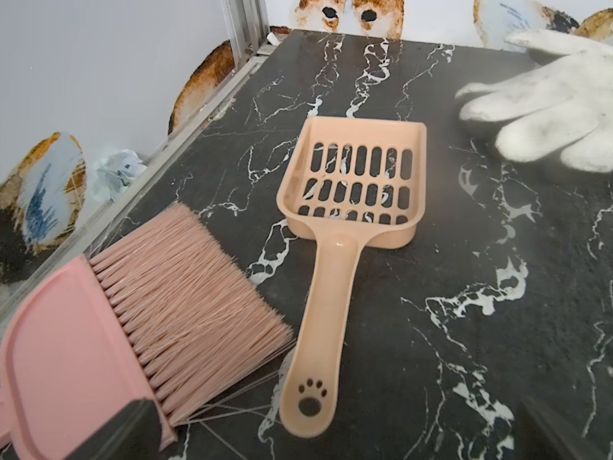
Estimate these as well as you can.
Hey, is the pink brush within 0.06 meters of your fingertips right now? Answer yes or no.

No.

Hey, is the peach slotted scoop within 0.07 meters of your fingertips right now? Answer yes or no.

No.

